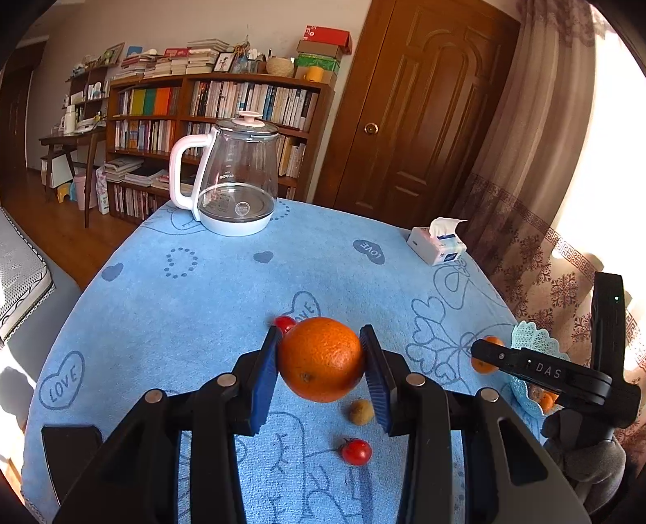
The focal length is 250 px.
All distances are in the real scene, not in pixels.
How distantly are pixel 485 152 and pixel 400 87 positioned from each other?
564 millimetres

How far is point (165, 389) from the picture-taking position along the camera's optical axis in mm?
186

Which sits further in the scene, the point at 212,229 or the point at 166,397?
the point at 212,229

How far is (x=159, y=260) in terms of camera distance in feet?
1.009

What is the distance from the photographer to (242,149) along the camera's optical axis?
14.08 inches

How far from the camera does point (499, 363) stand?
0.162 metres

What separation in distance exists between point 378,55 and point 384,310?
1360 millimetres

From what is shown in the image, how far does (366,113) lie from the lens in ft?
3.909

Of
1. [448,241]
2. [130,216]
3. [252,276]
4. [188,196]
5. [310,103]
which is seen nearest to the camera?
[252,276]

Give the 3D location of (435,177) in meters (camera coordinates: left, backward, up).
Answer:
(-0.651, -1.298, 0.493)

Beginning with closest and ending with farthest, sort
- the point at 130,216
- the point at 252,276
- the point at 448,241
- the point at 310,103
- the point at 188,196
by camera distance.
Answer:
the point at 252,276
the point at 188,196
the point at 448,241
the point at 310,103
the point at 130,216

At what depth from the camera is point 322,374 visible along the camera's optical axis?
0.094 m

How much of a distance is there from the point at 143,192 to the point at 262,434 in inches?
73.08

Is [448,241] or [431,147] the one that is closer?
[448,241]

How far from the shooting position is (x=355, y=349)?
10.1 cm

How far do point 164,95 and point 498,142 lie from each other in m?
1.908

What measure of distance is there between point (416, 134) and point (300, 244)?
3.794 feet

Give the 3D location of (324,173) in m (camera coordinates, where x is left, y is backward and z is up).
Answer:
(-0.009, -1.412, 0.518)

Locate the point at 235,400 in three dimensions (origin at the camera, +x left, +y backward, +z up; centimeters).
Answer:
(2.9, -7.0, -4.5)

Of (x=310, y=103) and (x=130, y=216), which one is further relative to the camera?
(x=130, y=216)

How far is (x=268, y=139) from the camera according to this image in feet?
1.197

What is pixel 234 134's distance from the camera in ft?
1.100

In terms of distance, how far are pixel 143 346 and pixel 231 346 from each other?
0.103 meters
